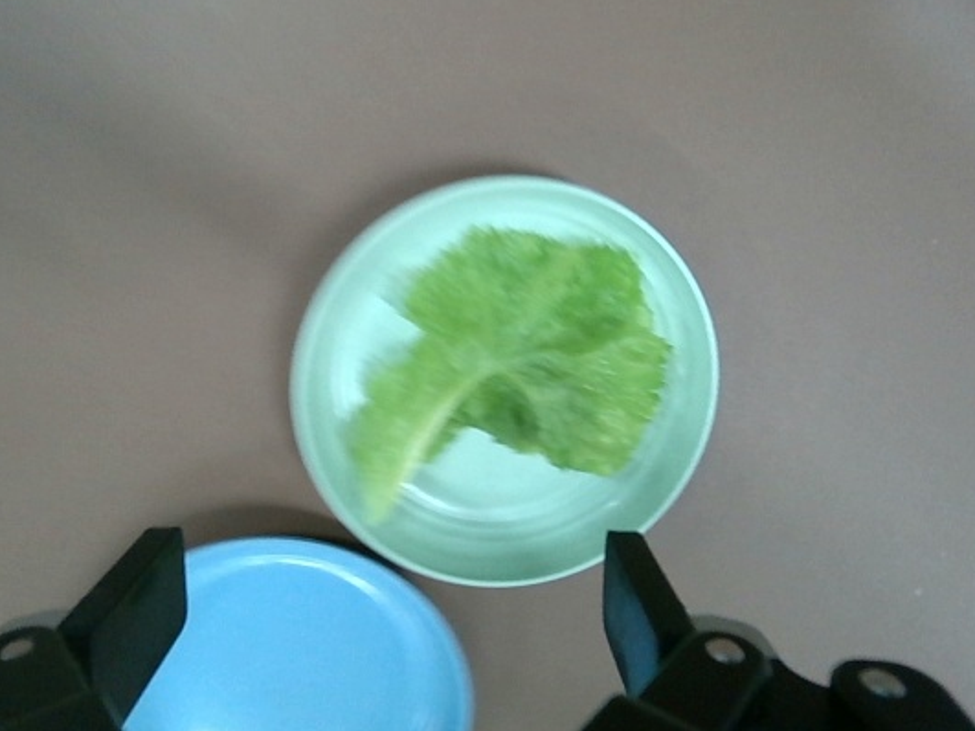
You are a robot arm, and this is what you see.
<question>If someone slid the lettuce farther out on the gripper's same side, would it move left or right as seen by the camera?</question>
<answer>right</answer>
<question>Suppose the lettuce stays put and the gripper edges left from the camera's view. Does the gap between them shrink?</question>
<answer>no</answer>
